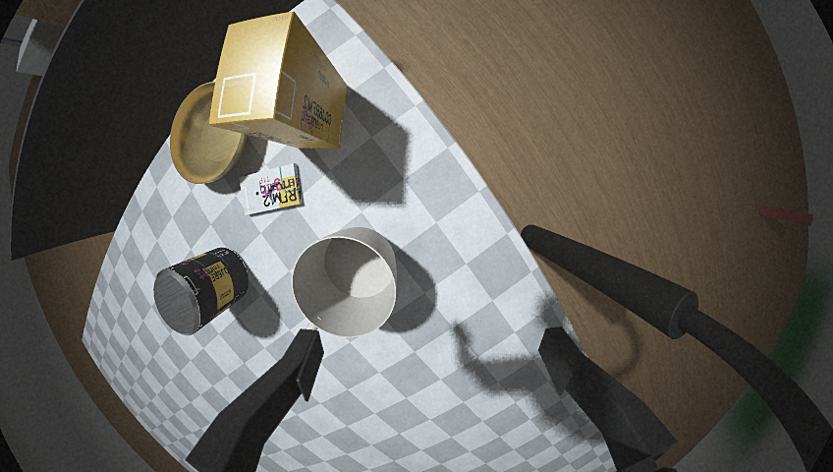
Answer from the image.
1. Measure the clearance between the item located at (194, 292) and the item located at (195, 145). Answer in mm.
82
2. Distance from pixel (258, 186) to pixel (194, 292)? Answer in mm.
139
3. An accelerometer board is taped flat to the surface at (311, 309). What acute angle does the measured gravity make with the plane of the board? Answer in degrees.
2
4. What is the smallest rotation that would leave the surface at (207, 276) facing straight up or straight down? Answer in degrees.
90
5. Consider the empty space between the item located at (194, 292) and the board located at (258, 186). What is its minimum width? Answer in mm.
53
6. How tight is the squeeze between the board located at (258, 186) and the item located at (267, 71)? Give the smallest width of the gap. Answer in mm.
18
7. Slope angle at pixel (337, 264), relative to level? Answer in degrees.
0
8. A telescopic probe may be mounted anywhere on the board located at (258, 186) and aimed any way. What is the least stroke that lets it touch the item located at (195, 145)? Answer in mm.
15
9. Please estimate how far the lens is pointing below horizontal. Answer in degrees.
80
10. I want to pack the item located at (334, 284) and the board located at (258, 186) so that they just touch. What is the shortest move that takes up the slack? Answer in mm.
52
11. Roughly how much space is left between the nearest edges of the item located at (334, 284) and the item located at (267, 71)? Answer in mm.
82
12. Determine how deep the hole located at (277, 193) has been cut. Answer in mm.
5
